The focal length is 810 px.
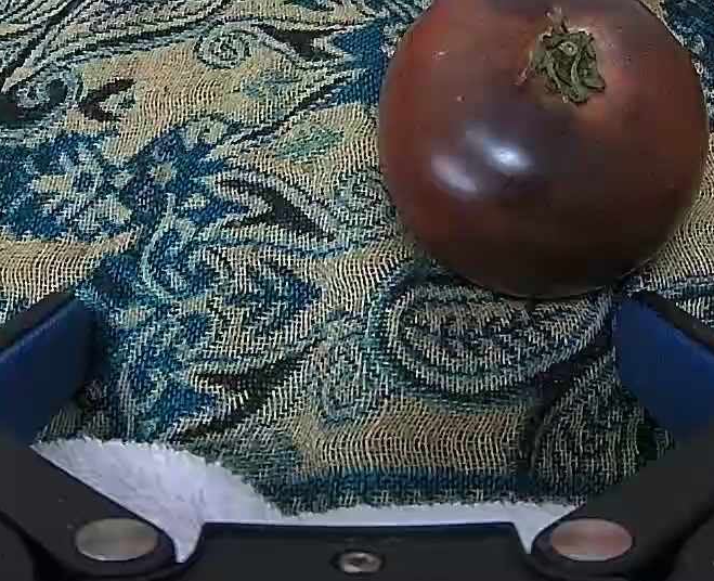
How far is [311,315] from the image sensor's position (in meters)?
0.153

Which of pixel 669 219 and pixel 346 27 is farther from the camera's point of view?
pixel 346 27

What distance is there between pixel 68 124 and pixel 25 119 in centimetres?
1.3

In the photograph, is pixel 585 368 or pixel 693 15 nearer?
pixel 585 368

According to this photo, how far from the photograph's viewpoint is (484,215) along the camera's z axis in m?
0.138

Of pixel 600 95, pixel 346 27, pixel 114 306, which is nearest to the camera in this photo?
pixel 600 95

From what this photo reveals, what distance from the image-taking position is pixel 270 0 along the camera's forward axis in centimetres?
20.2

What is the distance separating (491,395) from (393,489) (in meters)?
0.025

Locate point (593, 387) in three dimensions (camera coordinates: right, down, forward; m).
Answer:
(0.043, 0.019, 0.145)

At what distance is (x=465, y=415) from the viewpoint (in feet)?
0.468

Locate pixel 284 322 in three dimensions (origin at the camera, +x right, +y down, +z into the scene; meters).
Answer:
(-0.014, 0.006, 0.153)

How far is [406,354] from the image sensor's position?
14.8 cm

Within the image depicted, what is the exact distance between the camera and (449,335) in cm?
15.0

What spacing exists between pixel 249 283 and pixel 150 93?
60 mm

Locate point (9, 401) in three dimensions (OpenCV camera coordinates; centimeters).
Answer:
(-5.0, 1.8, 11.0)

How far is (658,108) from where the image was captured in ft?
0.449

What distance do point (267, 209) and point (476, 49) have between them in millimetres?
55

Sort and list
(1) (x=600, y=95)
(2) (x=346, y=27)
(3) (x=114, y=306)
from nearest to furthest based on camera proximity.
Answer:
(1) (x=600, y=95)
(3) (x=114, y=306)
(2) (x=346, y=27)

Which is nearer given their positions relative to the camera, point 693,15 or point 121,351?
point 121,351

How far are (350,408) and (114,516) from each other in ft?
0.252

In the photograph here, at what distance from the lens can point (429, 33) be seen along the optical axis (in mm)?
143

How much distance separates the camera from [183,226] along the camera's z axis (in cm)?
16.5

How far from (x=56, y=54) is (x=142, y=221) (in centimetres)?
6.3
